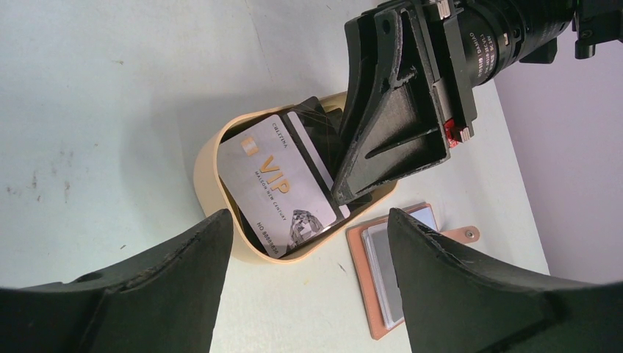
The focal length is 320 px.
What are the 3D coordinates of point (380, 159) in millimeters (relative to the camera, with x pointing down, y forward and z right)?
(-12, 211, 45)

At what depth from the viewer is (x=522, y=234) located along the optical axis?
2.001 feet

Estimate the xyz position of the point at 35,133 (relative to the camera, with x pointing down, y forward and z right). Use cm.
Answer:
(-2.4, 16.6, -14.8)

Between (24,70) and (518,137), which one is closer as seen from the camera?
(24,70)

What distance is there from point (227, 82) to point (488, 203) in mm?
480

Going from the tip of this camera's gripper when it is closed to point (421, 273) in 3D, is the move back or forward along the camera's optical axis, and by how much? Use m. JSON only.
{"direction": "back", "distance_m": 0.046}

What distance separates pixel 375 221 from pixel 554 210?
2.044 feet

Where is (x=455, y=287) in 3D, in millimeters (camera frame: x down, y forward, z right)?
(28, 79, 36)

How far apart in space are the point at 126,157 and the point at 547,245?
866mm

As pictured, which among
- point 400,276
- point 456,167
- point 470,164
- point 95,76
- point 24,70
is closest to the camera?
point 400,276

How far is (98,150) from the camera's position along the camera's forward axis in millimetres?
184

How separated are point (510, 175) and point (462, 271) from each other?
0.68 meters

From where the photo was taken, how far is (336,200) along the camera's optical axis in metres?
0.21

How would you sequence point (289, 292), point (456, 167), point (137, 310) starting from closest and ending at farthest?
point (137, 310), point (289, 292), point (456, 167)

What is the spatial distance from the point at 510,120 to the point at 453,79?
0.71m

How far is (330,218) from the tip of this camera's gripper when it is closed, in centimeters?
7.2

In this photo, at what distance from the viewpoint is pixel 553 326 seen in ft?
0.17

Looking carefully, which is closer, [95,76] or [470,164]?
[95,76]

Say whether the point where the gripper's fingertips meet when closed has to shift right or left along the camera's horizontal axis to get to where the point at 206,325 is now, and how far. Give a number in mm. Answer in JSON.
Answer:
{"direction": "left", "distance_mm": 36}

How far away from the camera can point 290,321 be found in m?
0.24

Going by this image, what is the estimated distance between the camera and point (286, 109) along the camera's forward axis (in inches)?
9.00

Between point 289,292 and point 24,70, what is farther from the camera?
point 289,292

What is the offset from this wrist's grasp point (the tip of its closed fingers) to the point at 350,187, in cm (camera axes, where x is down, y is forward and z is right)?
(-1.1, 6.2, 2.7)

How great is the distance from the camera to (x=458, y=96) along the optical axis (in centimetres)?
19.2

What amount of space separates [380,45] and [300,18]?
0.589 feet

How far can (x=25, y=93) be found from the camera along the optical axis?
0.551 ft

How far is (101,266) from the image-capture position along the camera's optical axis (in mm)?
171
